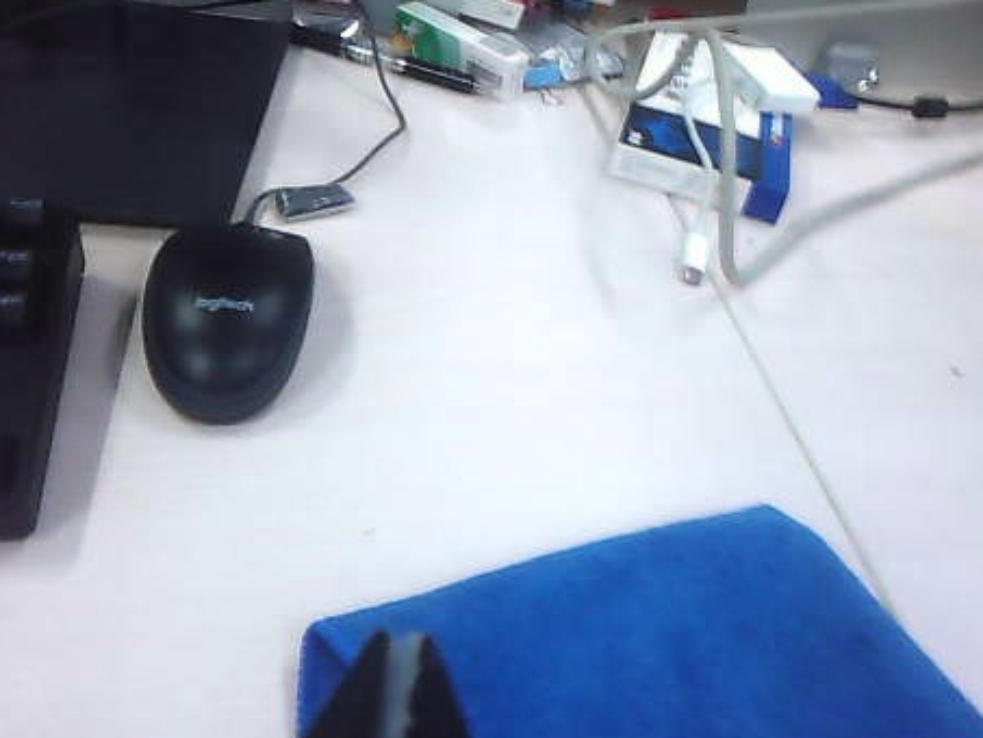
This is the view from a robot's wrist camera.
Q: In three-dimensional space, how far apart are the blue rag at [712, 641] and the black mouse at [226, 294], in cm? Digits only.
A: 20.6
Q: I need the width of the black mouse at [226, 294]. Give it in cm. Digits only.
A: 5.9
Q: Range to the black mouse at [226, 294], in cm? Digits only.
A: 36.6
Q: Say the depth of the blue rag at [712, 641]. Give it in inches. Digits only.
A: 11.8
